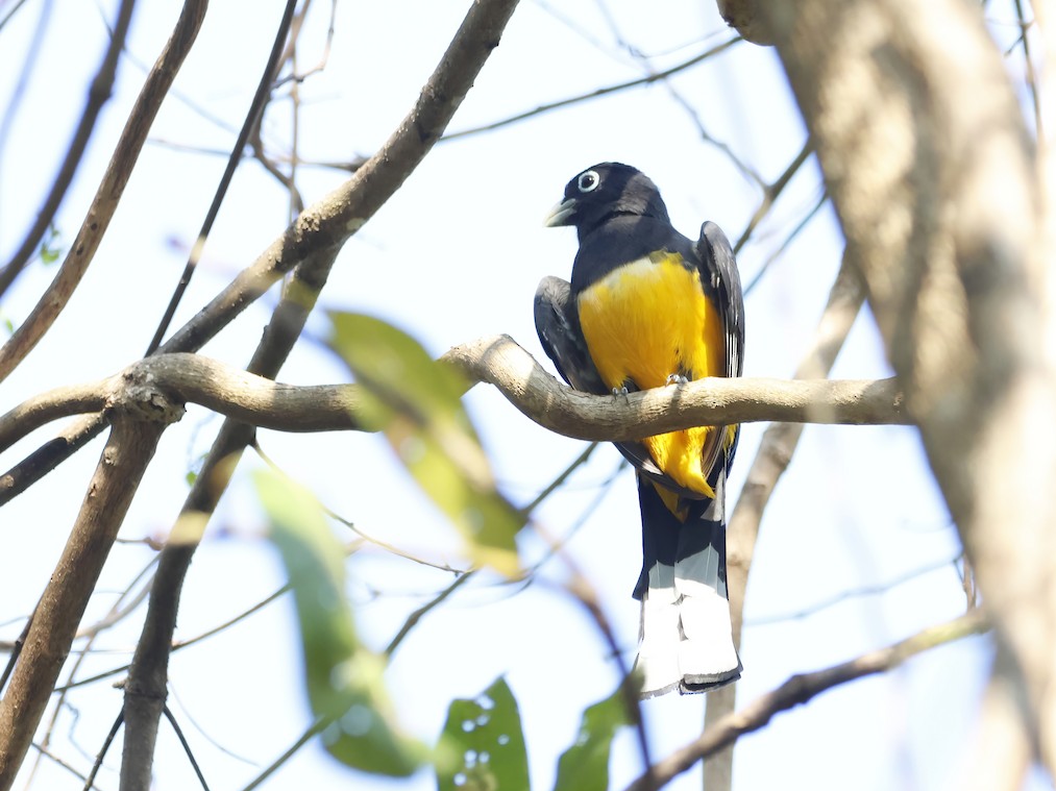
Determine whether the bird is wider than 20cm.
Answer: No.
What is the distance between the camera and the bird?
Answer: 88.1cm.
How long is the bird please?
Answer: 26.0cm.
